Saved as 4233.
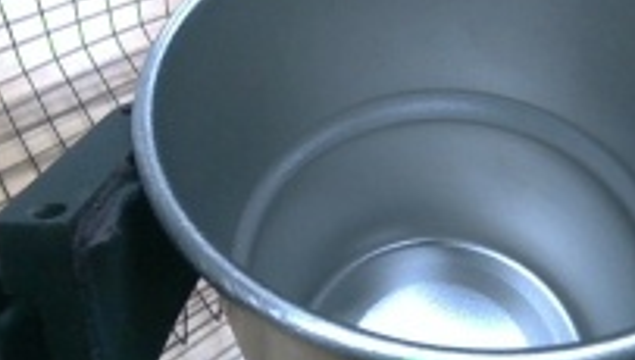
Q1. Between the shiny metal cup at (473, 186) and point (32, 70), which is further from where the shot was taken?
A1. point (32, 70)

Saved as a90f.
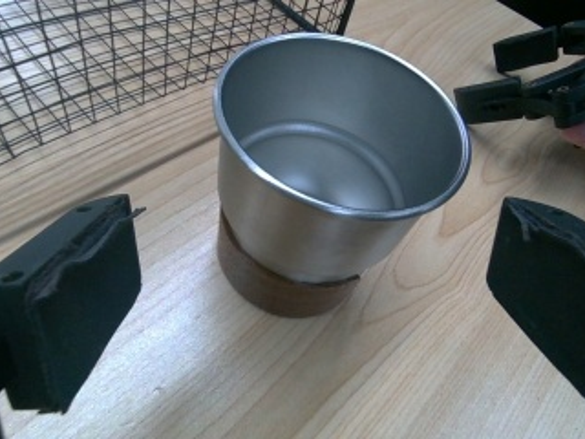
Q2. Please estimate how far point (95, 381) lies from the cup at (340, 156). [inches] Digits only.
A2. 5.0

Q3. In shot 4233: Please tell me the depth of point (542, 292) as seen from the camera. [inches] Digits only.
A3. 4.9

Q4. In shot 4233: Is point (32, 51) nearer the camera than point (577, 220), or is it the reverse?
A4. point (577, 220)

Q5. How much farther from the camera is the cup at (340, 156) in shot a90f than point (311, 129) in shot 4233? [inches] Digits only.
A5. 2.3

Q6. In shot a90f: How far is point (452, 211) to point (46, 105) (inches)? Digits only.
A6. 8.8

